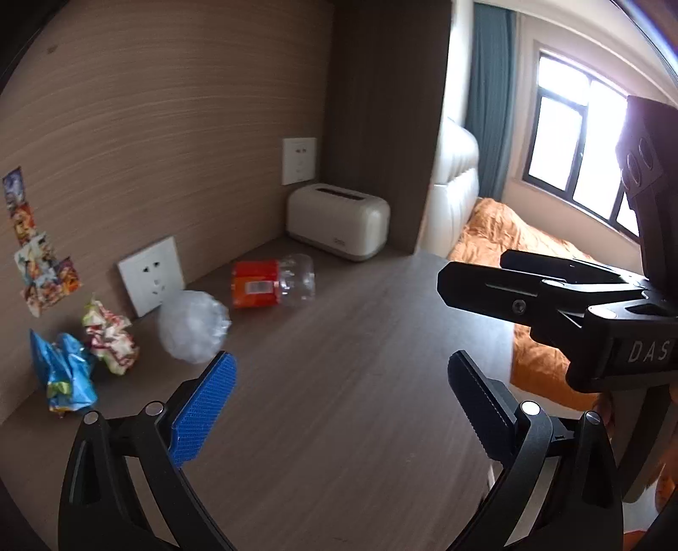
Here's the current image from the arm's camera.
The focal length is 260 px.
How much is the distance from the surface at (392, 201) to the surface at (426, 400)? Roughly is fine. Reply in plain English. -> approx 34 centimetres
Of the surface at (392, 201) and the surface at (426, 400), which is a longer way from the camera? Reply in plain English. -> The surface at (392, 201) is farther.
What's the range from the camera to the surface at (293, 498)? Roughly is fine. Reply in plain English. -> 14 centimetres from the camera.
